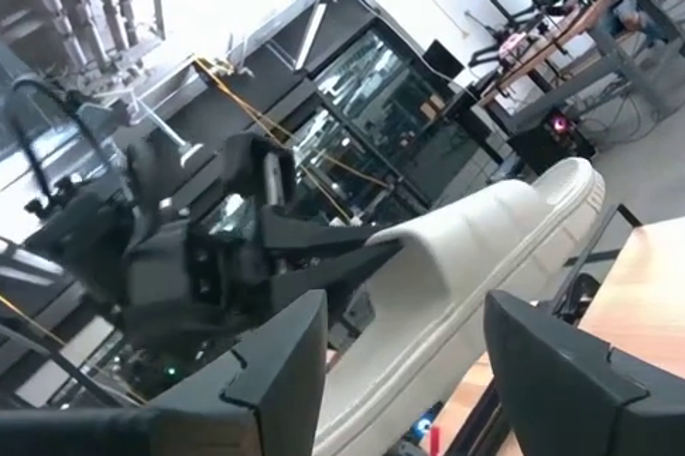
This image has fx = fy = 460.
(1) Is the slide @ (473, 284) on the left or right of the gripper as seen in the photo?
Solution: right
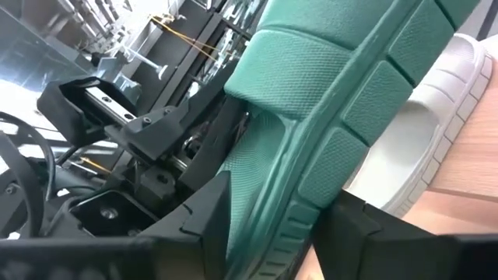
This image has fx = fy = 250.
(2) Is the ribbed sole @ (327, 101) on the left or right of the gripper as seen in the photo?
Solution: right
